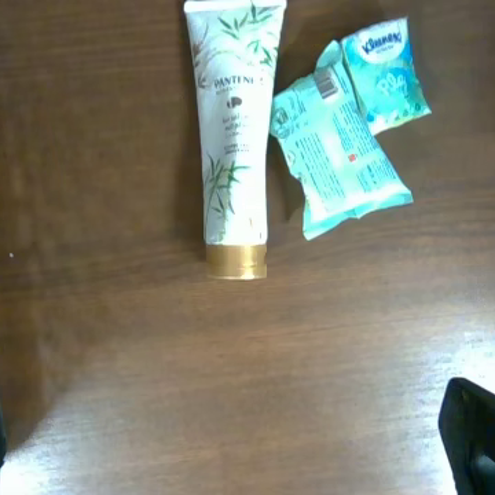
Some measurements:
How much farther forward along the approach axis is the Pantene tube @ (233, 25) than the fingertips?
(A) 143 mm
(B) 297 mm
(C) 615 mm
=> (B) 297 mm
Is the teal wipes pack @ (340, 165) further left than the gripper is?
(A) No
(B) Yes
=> (A) No
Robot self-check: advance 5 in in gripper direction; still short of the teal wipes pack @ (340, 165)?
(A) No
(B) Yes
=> (B) Yes
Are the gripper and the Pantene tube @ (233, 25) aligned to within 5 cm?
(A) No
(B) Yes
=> (A) No
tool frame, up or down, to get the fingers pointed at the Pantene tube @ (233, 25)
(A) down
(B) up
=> (B) up
